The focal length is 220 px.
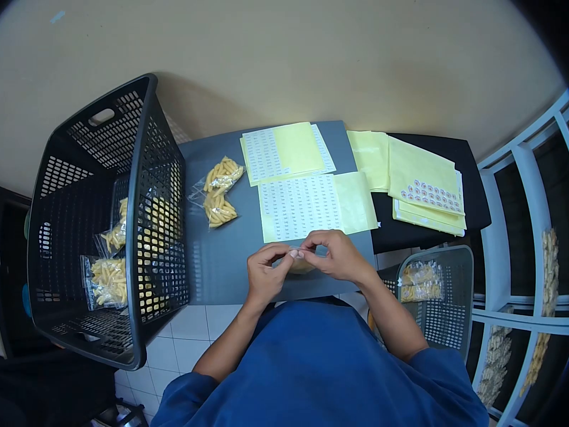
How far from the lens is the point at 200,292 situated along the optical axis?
1.679 feet

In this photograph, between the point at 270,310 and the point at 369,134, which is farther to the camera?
the point at 369,134

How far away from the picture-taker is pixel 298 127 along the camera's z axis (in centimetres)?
61.6

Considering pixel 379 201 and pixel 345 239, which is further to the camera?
pixel 379 201

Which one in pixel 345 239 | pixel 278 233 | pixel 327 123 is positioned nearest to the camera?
pixel 345 239

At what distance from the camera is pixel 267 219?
56.1cm

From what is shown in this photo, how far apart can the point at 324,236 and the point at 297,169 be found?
0.883ft

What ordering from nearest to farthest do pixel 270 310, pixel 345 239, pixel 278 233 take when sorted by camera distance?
1. pixel 345 239
2. pixel 270 310
3. pixel 278 233

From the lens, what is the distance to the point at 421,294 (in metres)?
0.838

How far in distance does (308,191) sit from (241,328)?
371 mm

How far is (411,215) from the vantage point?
0.604 meters

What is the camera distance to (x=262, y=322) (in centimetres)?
41.5

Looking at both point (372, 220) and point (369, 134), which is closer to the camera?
point (372, 220)

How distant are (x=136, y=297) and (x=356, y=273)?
1.106 feet

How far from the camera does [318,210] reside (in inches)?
22.09

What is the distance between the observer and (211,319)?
1.288 metres

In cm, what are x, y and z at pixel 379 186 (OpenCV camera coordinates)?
(30.1, -8.8, 64.1)

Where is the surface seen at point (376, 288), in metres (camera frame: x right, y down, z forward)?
(0.161, 0.125, 0.335)

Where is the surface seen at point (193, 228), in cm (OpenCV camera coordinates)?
(-24.5, 4.0, 55.5)

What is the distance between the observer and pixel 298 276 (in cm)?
49.2

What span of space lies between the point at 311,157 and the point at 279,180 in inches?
4.43

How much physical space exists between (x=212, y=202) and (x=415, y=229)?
624mm

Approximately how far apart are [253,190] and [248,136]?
0.171 metres
